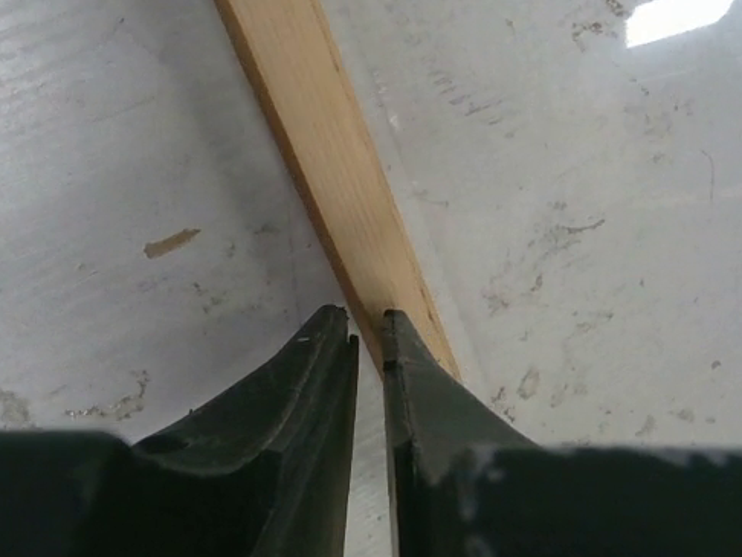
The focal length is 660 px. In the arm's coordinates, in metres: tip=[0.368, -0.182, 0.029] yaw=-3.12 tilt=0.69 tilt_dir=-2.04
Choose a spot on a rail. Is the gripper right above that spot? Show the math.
Rail: at (293, 70)
Where the gripper would land: (338, 292)
Gap right in the image: about -0.014 m
Gap up in the image: about 0.054 m
Image right, in the arm's axes = (cos(yaw), sin(yaw)) = (cos(-3.12), sin(-3.12)) = (-1.000, -0.022)
Image up, in the arm's axes = (-sin(yaw), cos(yaw)) = (0.022, -1.000)
Move = gap right * image right + gap up * image up = -0.014 * (-1.000, -0.022) + 0.054 * (0.022, -1.000) = (0.015, -0.054) m
New position = tip + move = (0.368, -0.182) + (0.015, -0.054) = (0.383, -0.236) m
Distance to move = sqrt(0.015^2 + (-0.054)^2) = 0.056 m
Lined up (within 0.02 m)? 0.056 >= 0.02, so no
